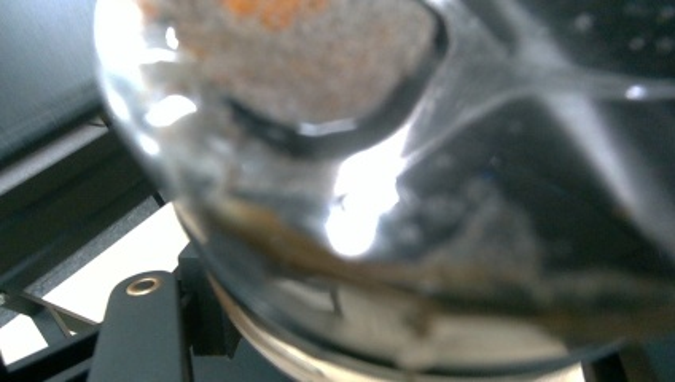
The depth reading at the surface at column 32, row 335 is 0.341 m.
